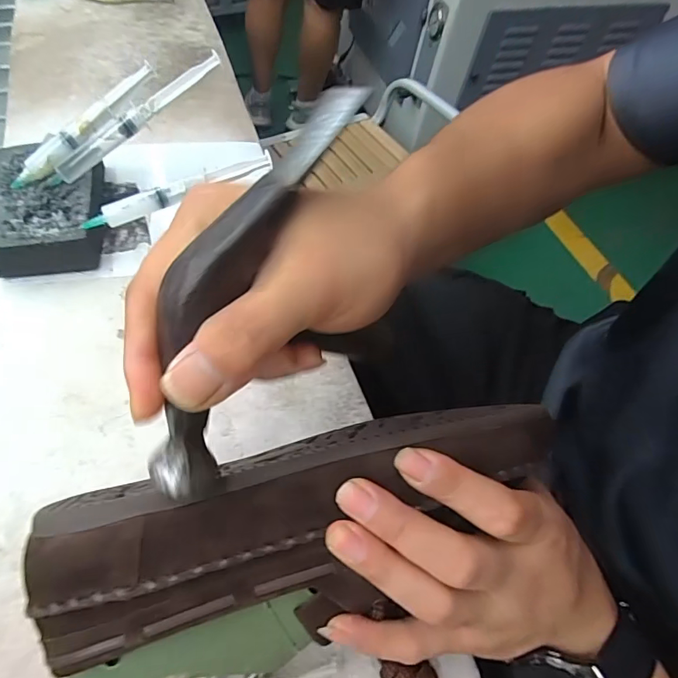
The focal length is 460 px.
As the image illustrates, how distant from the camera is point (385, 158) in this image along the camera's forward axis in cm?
94.9

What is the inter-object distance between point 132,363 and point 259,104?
1.783 m

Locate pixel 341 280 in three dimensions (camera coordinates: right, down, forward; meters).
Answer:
(-0.001, -0.021, 0.166)

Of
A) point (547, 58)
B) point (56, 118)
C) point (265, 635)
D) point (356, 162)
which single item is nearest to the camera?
point (265, 635)

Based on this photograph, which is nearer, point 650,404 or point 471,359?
point 650,404

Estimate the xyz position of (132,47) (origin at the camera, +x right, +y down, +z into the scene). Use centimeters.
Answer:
(-25.7, -35.7, 54.1)

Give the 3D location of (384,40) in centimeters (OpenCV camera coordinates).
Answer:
(12.4, -91.7, 144.8)

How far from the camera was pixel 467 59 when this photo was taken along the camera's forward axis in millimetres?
1301

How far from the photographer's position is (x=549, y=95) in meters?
0.297

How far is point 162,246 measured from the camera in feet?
0.567

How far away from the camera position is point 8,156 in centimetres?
36.0

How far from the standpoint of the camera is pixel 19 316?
0.315 metres

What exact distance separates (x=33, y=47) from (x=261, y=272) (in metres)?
0.583

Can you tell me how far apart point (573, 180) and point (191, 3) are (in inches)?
23.75

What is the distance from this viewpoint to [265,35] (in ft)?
5.230

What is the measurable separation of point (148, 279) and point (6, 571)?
0.192 m

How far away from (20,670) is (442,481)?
22.3cm

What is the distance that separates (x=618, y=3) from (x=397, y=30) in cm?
57.5

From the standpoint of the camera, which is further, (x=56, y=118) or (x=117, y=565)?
(x=56, y=118)

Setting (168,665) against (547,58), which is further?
(547,58)

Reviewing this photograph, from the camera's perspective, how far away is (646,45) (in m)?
0.292

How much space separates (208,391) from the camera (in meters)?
0.144

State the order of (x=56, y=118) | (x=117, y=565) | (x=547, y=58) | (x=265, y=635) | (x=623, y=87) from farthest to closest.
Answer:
(x=547, y=58), (x=56, y=118), (x=623, y=87), (x=265, y=635), (x=117, y=565)
